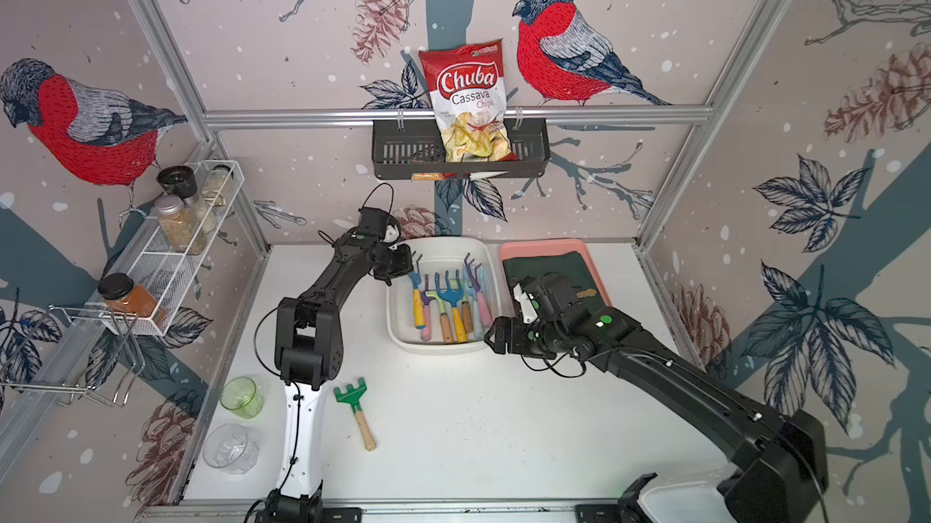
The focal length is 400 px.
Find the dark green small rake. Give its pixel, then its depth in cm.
(352, 395), 92.1 cm
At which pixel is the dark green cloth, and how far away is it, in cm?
(554, 271), 115.0 cm
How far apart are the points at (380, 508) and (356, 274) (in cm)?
46.3
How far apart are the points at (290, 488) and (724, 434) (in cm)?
61.7
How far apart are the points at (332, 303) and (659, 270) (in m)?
1.028
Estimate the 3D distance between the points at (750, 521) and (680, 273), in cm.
80.2
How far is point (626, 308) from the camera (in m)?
1.077
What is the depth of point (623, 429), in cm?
87.0
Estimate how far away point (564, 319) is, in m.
0.601
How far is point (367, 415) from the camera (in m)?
0.892
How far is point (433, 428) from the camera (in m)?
0.870
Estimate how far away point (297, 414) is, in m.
0.630
